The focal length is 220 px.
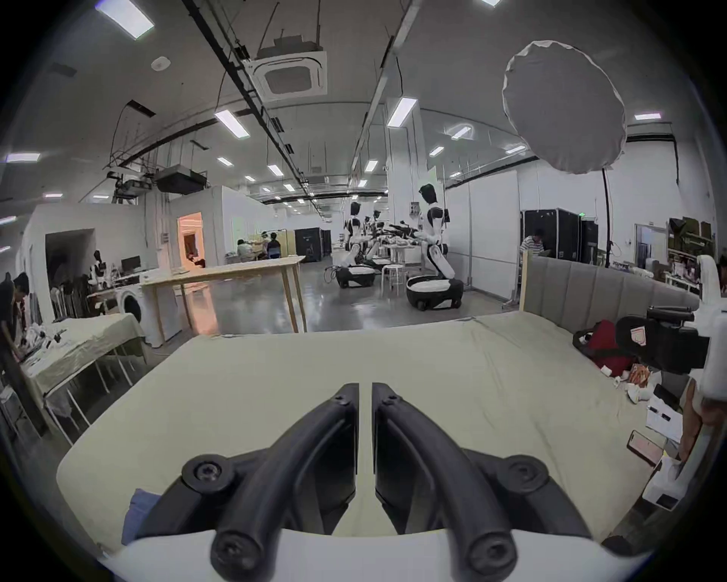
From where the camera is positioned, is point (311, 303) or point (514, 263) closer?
point (514, 263)

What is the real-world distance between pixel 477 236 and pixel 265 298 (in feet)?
12.707

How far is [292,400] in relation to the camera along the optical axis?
0.573 metres

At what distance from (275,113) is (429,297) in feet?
22.689

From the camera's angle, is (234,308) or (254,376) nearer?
(254,376)

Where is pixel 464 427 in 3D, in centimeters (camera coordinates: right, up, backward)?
(24.8, -33.6, -42.9)

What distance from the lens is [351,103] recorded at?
4.731m

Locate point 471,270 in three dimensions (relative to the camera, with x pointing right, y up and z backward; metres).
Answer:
(1.789, 0.349, -3.289)

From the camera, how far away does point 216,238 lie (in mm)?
5712

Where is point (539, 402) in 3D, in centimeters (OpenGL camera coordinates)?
(51.1, -32.3, -43.3)

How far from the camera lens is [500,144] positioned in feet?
19.940

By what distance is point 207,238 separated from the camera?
5668mm

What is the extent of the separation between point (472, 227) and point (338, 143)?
669.2 centimetres

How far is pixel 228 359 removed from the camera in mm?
791

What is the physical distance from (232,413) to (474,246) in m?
3.581

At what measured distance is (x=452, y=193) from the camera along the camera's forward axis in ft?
11.474

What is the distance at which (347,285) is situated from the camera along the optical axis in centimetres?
390.8

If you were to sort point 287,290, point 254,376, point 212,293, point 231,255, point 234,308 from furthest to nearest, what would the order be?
point 231,255 → point 212,293 → point 234,308 → point 287,290 → point 254,376

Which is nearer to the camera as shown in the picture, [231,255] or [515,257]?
[515,257]

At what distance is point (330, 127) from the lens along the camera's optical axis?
5.927 m

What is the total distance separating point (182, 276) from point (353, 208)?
2989mm

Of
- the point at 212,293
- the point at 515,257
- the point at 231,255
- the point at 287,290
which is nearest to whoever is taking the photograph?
the point at 287,290

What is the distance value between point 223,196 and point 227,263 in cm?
218.4
